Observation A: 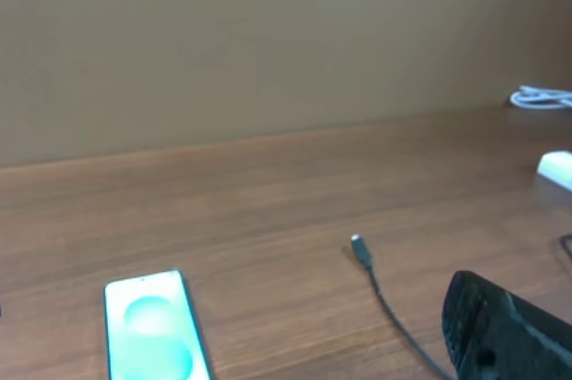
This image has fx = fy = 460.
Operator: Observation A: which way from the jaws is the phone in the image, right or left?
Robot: left
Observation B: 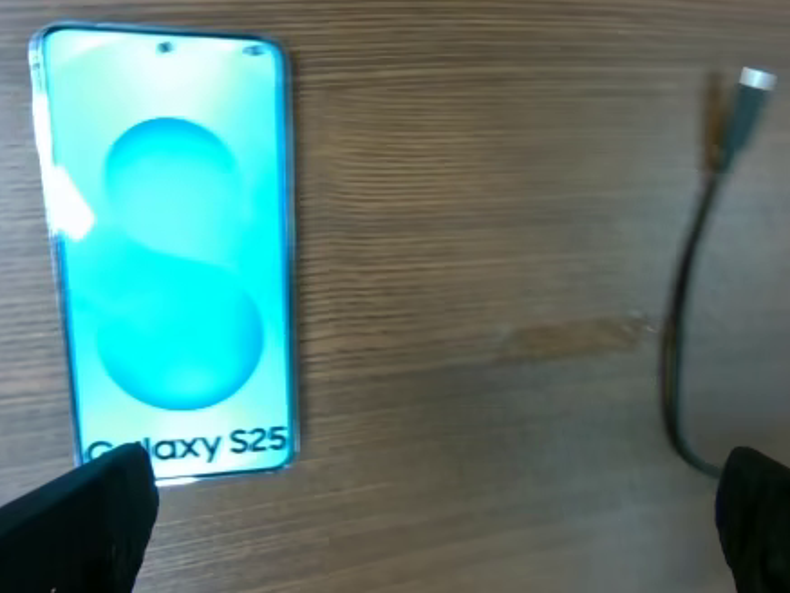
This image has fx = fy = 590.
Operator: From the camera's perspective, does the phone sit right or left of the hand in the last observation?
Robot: left
